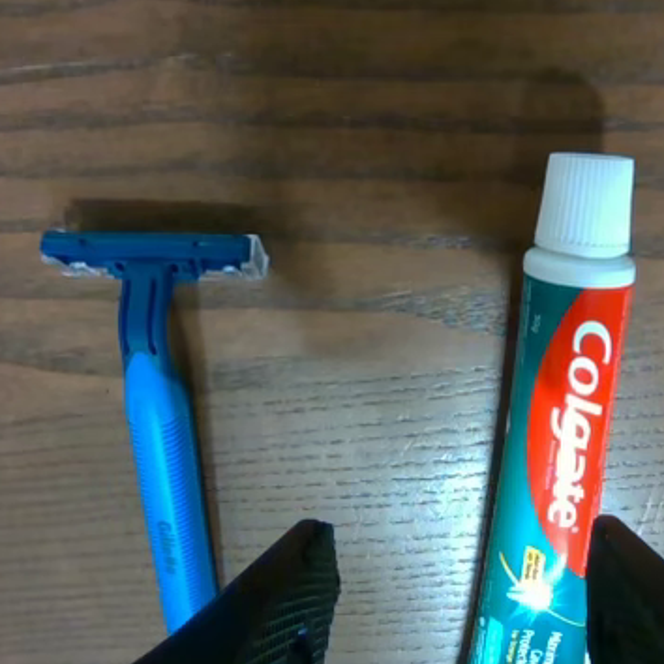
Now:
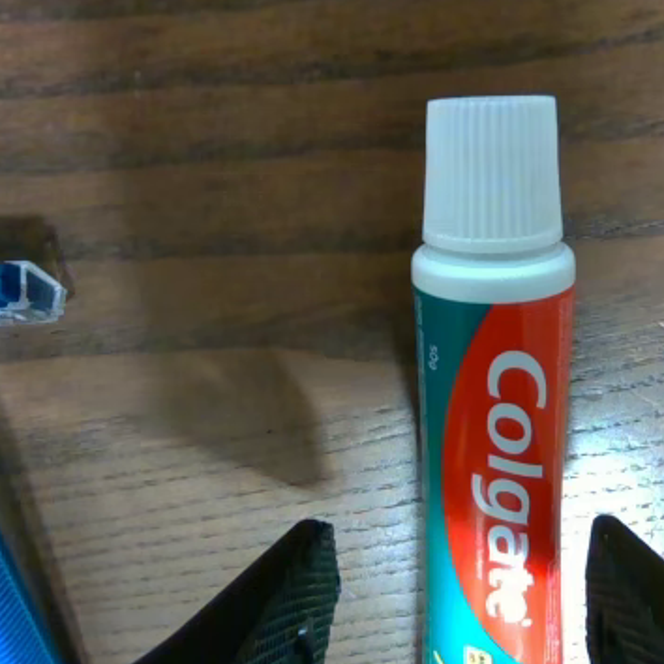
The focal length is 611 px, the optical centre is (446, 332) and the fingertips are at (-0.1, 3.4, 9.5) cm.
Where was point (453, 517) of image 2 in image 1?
[533, 440]
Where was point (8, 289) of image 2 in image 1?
[245, 253]
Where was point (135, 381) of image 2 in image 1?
[302, 331]
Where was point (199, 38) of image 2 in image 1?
[391, 97]
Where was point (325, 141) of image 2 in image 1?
[465, 173]
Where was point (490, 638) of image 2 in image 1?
[546, 540]
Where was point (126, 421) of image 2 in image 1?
[288, 360]
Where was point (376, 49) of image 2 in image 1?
[508, 115]
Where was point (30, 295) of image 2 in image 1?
[254, 259]
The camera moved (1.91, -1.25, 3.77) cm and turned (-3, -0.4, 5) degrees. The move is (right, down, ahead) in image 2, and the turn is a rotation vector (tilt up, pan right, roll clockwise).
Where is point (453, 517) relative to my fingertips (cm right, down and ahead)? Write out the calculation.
In image 1: (533, 440)
Lens distortion: small
Corrected for the turn = (533, 440) rotated by (3, 0.4, -5) degrees = (544, 399)
Parallax in y = 399 − 517 = -118 px
Pixels from centre = 399 − 332 = 67 px
Depth = (focal length × move down − pixels from centre × move ahead) / parallax = (611 × (-1.25) − 67 × 3.77) / (-118) = (-763.75 − 252.59) / (-118) = -1016.34 / (-118) = 8.6 cm
Right of the camera = (x − centre x) × depth / focal length = (453 − 446) × 8.6 / 611 = 0.1 cm
Down from the camera = (y − centre y) × depth / focal length = (517 − 332) × 8.6 / 611 = 2.6 cm
From the fingertips = (right, down, depth) − fingertips = (0.1, 2.6, 8.6) − (-0.1, 3.4, 9.5) = (0.2, -0.8, -0.9) cm
Would the fingertips close on that exact spot? maybe
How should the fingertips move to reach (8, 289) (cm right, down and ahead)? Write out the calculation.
In image 1: (245, 253)
Lens distortion: small
Corrected for the turn = (245, 253) rotated by (3, 0.4, -5) degrees = (241, 238)
Parallax in x = 241 − 8 = 233 px
Pixels from centre = 241 − 446 = -205 px
Depth = (focal length × move right − pixels from centre × move ahead) / parallax = (611 × 1.91 − (-205) × 3.77) / 233 = (1167.01 − (-772.85)) / 233 = 1939.86 / 233 = 8.3 cm
Right of the camera = (x − centre x) × depth / focal length = (8 − 446) × 8.3 / 611 = -5.9 cm
Down from the camera = (y − centre y) × depth / focal length = (289 − 332) × 8.3 / 611 = -0.6 cm
From the fingertips = (right, down, depth) − fingertips = (-5.9, -0.6, 8.3) − (-0.1, 3.4, 9.5) = (-5.8, -4.0, -1.2) cm
Would the fingertips close on that exact spot? no
